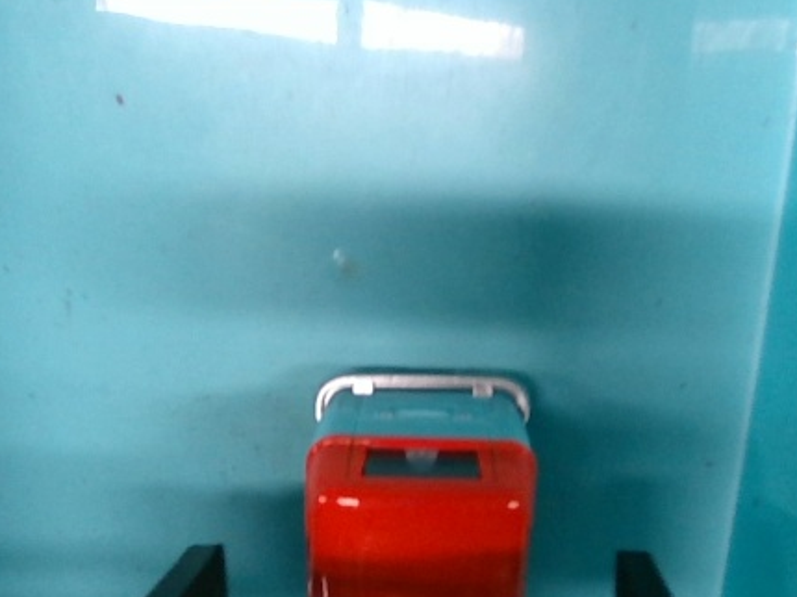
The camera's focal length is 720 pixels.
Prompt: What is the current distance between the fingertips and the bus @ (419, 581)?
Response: 1.2 in

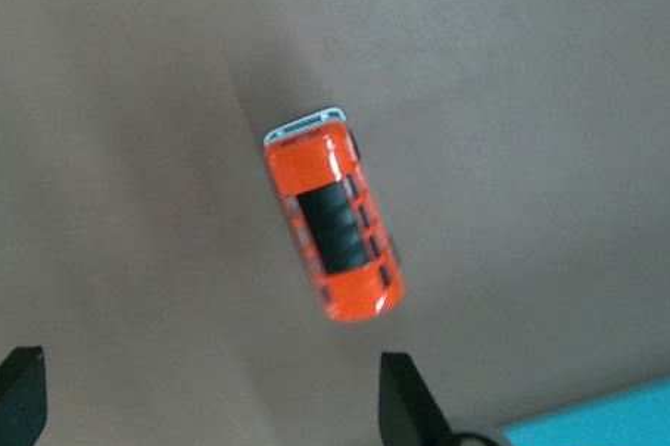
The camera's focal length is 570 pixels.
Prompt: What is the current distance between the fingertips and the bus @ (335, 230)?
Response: 6.2 in

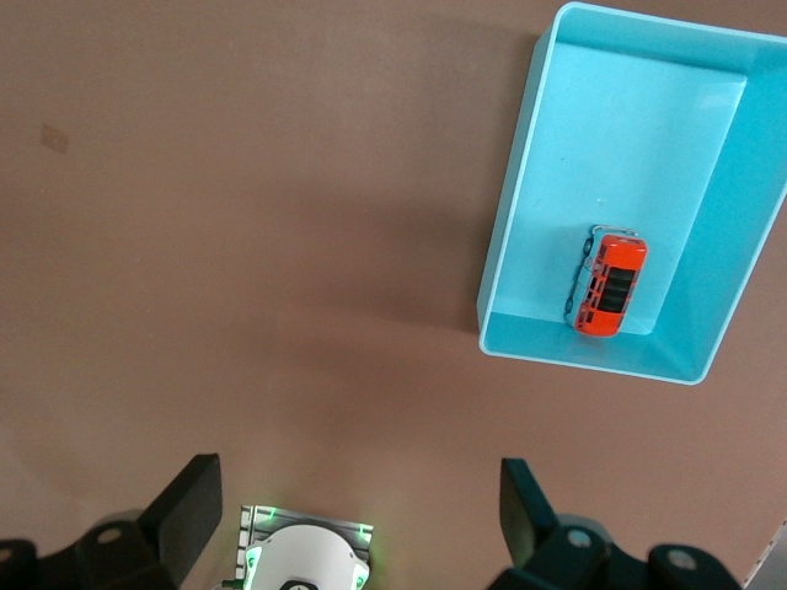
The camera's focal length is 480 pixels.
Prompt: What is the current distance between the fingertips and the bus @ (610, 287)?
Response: 16.8 in

